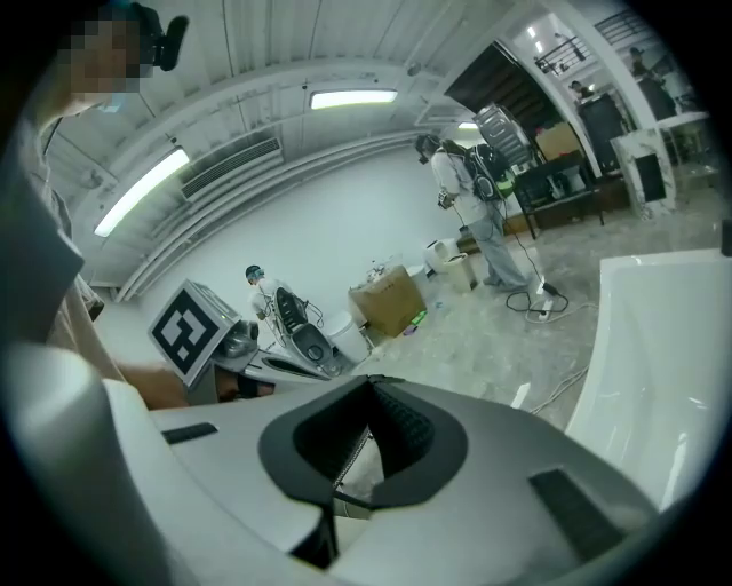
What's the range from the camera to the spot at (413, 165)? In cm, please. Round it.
Around 295 cm
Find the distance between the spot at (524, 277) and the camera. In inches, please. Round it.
Around 48 in
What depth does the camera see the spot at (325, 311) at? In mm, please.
Around 2421 mm
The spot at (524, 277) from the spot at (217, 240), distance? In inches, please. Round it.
Around 144 in
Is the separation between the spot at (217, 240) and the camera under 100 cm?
No
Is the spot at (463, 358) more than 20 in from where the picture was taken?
Yes
